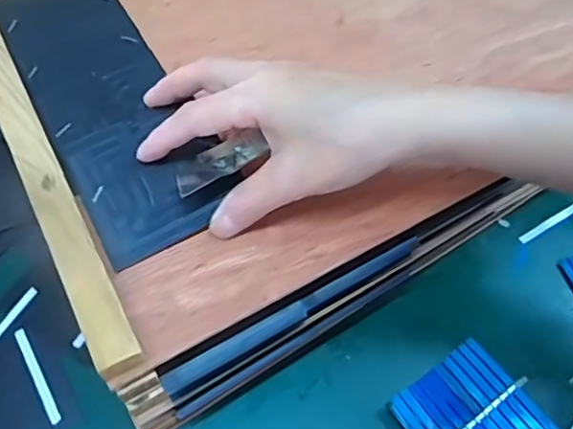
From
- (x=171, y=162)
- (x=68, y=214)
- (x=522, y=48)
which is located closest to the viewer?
(x=68, y=214)

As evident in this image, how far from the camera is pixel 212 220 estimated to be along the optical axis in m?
0.283

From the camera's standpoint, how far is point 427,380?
0.359 m

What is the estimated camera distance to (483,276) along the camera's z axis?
42.0 cm

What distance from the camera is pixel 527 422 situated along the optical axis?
34.9 centimetres

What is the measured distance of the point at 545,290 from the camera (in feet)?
1.375

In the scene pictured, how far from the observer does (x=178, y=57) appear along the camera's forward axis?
356 mm

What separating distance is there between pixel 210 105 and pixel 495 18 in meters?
0.243

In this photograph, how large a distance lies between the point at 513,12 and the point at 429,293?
211 millimetres

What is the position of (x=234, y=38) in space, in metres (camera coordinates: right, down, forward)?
(-0.035, -0.119, 0.364)

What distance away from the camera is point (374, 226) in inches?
11.95

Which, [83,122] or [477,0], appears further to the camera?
[477,0]

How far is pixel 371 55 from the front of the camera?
1.196ft

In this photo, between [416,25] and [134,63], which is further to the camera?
[416,25]

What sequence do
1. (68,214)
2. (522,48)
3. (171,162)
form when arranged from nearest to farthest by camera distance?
(68,214)
(171,162)
(522,48)

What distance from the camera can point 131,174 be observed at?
0.967 ft

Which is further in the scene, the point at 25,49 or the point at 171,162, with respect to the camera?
the point at 25,49

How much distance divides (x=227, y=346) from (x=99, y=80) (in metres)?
0.174

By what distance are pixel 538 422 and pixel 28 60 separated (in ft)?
1.231

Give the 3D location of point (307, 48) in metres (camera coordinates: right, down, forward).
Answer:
(0.014, -0.111, 0.362)

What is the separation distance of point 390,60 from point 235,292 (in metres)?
0.190

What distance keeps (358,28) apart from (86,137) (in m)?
0.197

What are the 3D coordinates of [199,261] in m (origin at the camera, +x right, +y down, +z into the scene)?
(-0.043, 0.022, 0.282)
